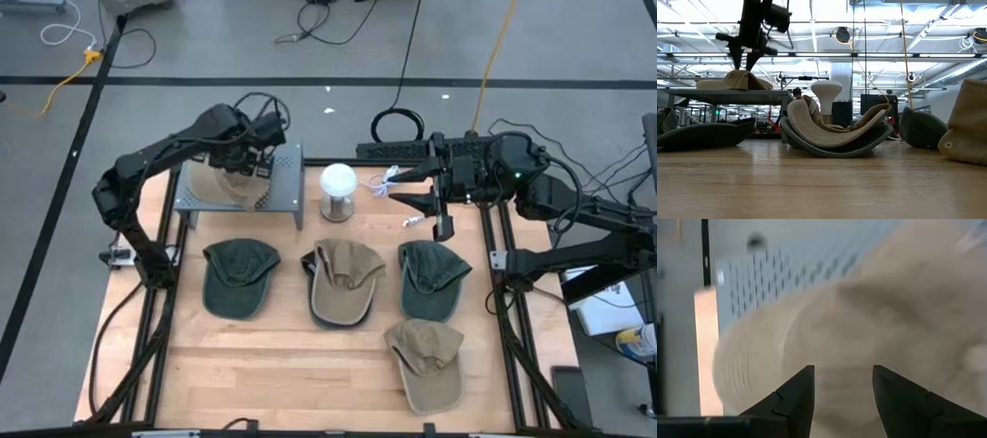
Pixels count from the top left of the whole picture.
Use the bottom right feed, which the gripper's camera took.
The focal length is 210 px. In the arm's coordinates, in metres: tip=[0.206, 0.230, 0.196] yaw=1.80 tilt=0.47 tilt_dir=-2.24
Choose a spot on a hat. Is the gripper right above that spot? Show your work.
Hat: pixel (873, 321)
Where the gripper would land: (859, 360)
Error right in the picture ≈ 0.011 m
Error up in the picture ≈ 0.032 m
Picture right, in the arm's axes = (cos(yaw), sin(yaw)) = (cos(1.80), sin(1.80)) = (-0.227, 0.974)
Picture up, in the arm's axes = (-sin(yaw), cos(yaw)) = (-0.974, -0.227)
Move = error right * picture right + error up * picture up = 0.011 * (-0.227, 0.974) + 0.032 * (-0.974, -0.227) = (-0.034, 0.003) m
Goal = tip + move = (0.206, 0.230) + (-0.034, 0.003) = (0.172, 0.233) m
Distance to move = sqrt((-0.034)^2 + 0.003^2) = 0.034 m
Lined up (within 0.02 m)? 0.034 >= 0.02, so no
